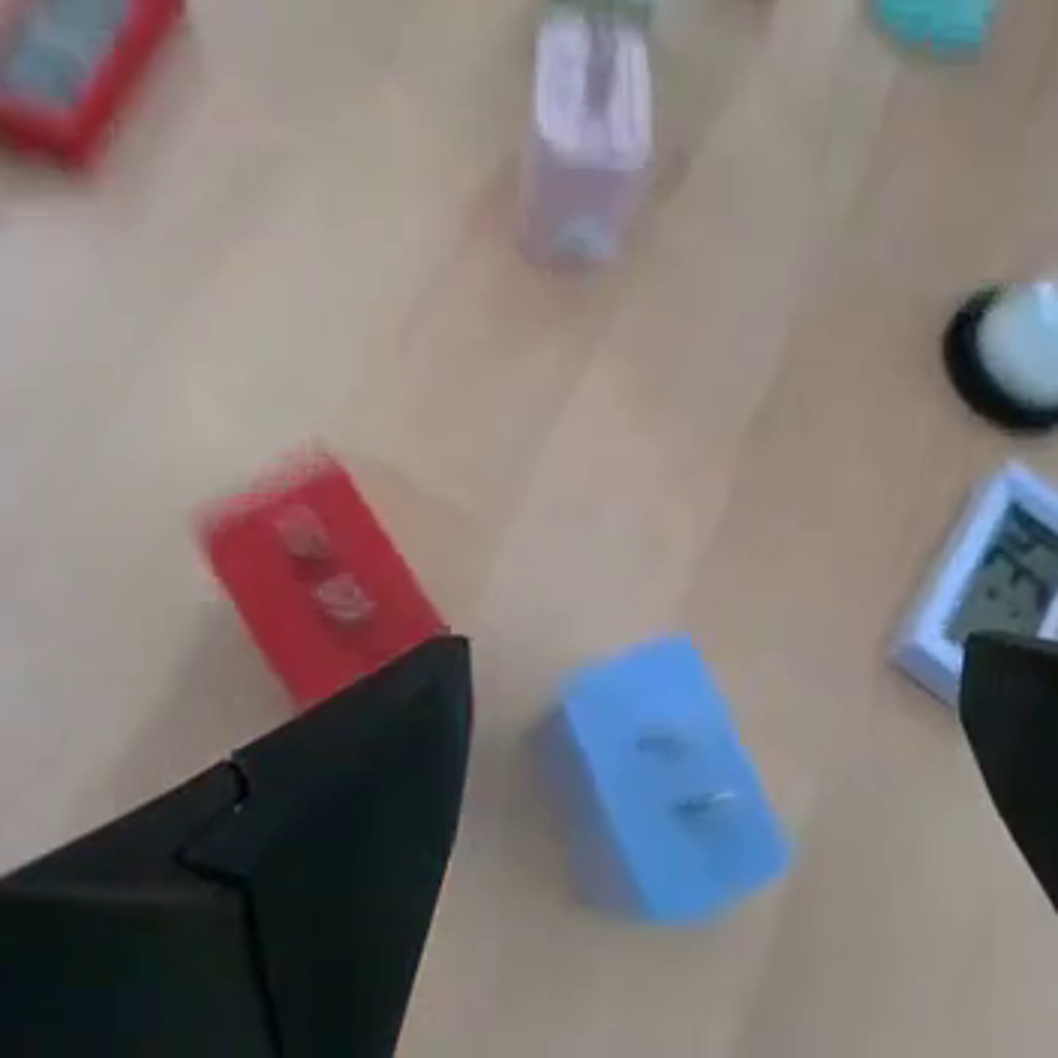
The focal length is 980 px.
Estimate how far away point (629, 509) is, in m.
0.246
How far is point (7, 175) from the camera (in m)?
0.237
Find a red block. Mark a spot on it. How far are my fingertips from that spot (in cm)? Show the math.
Where the fingertips would meet: pixel (737, 682), depth ≈ 10.9 cm
Red block: pixel (317, 578), depth ≈ 16.7 cm
Ahead = object depth - fingertip depth = 16.7 - 10.9 = 5.8 cm
Right of the fingertips ≈ -6.6 cm
Down from the fingertips ≈ -0.8 cm
Total distance = sqrt(ahead^2 + right^2 + down^2) = sqrt(5.8^2 + (-6.6)^2 + (-0.8)^2) = 8.8 cm
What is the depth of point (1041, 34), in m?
0.348
